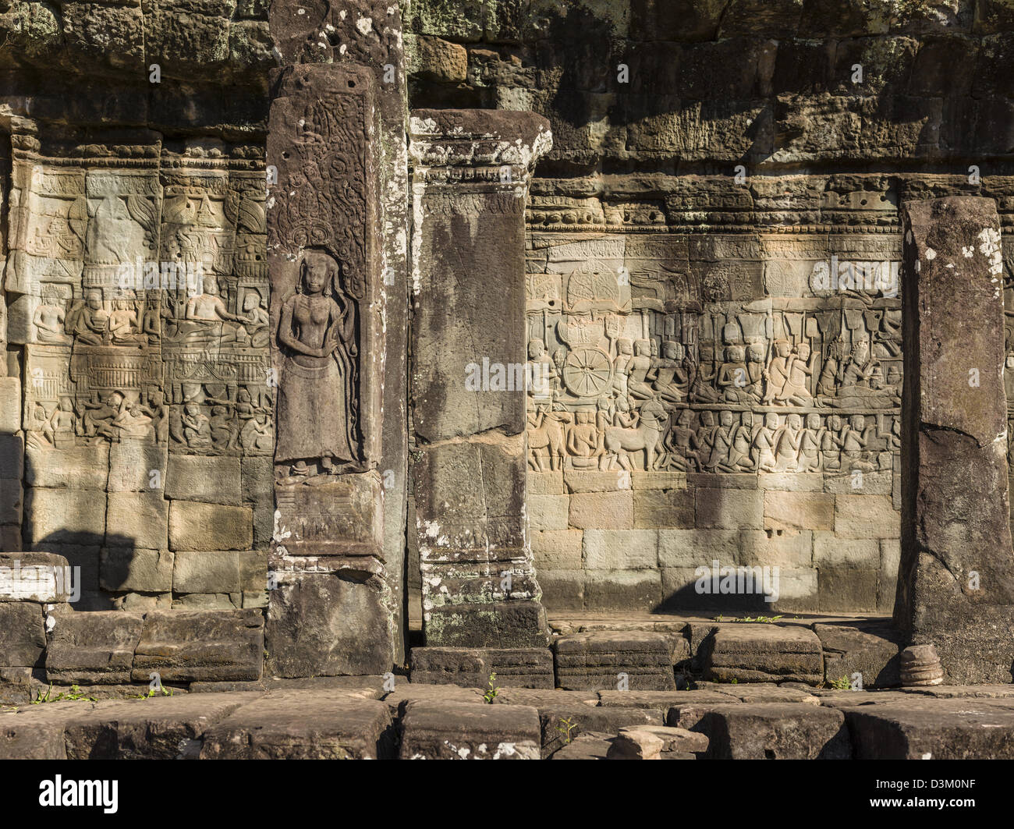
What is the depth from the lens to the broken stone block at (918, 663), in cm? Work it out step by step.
Edges: (899, 668), (942, 668)
Actual size across the line of sight ≈ 25.6 cm
Size in pixels = 942 - 899 = 43 px
Focal length ≈ 1100 px
Depth = focal length * actual size / size in pixels = 1100 * 25.6 / 43 = 654.9 cm
